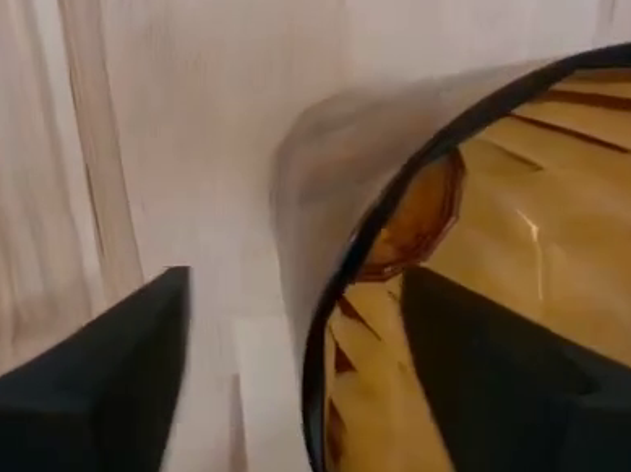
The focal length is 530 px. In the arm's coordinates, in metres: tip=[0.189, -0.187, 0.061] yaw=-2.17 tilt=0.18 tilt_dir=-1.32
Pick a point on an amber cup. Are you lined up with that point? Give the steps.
Amber cup: at (497, 197)
Where the gripper would land: (256, 206)
Gap right in the image ≈ 0.054 m
Gap up in the image ≈ 0.014 m
Image right, in the arm's axes = (cos(yaw), sin(yaw)) = (cos(-2.17), sin(-2.17)) = (-0.564, -0.826)
Image up, in the arm's axes = (-sin(yaw), cos(yaw)) = (0.826, -0.564)
Move = gap right × image right + gap up × image up = 0.054 × (-0.564, -0.826) + 0.014 × (0.826, -0.564) = (-0.019, -0.052) m
New position = tip + move = (0.189, -0.187) + (-0.019, -0.052) = (0.170, -0.239) m
Distance to move = √((-0.019)² + (-0.052)²) = 0.055 m
Lined up (within 0.02 m)? 0.055 ≥ 0.02, so no
